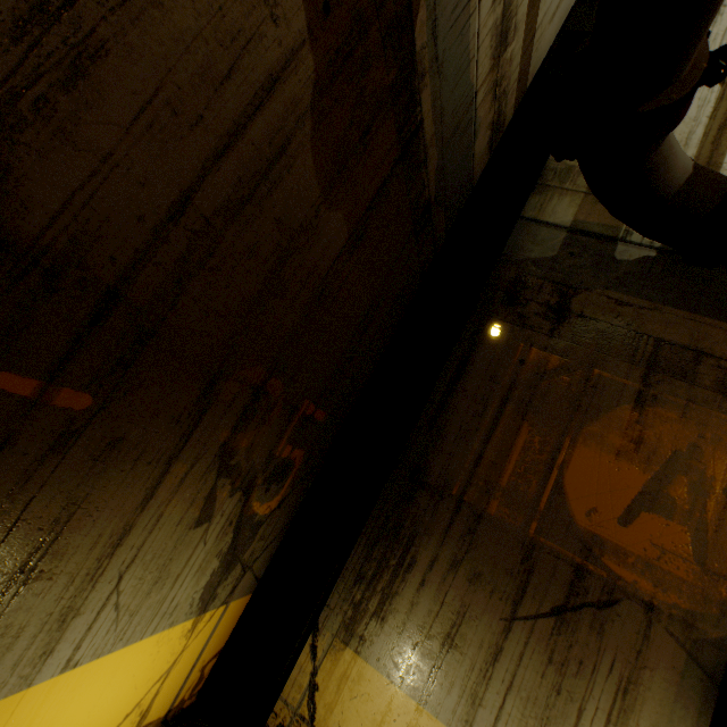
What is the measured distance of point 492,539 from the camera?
2.71m

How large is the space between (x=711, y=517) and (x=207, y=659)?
3.59 meters

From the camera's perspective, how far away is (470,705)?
7.89 ft

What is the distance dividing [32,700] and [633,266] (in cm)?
455

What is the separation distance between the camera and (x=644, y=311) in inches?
119

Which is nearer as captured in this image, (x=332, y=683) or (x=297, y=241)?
(x=297, y=241)

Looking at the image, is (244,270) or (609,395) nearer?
(244,270)

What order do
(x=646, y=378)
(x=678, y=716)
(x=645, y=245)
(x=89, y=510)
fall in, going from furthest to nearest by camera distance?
(x=645, y=245) → (x=646, y=378) → (x=678, y=716) → (x=89, y=510)

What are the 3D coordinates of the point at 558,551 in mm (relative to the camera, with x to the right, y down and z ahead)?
(1385, 1336, 2584)

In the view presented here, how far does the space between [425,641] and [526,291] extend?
9.63 ft

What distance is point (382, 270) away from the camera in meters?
2.55

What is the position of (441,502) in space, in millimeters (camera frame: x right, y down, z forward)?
(616, 1102, 2879)

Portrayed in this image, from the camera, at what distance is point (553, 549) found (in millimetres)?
2596

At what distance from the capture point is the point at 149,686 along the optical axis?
6.66 ft

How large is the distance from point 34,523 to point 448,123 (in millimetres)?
3054

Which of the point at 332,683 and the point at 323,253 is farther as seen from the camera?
the point at 332,683

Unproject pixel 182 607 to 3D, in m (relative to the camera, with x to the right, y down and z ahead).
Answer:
(-1.00, 1.35, 2.01)

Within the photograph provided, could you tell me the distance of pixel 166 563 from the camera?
174 cm

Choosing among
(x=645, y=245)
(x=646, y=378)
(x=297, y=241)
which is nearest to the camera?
(x=297, y=241)

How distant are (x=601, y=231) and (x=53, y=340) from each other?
4.03m

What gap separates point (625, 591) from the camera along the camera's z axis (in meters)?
2.42

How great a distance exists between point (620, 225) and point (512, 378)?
1792mm

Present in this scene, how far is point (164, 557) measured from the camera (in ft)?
5.61
